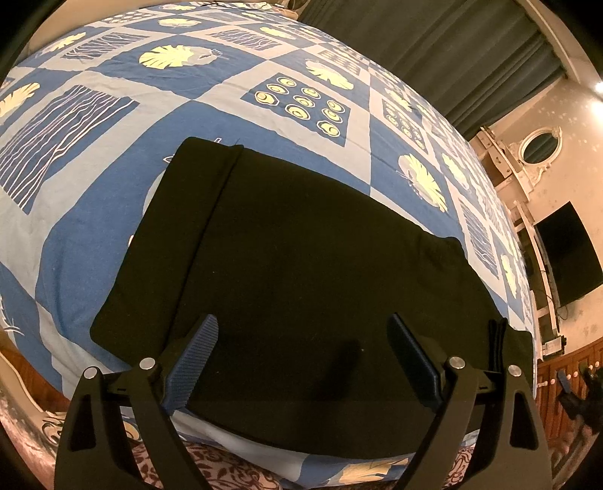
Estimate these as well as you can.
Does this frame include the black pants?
yep
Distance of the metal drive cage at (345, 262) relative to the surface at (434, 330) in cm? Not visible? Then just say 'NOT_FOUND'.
NOT_FOUND
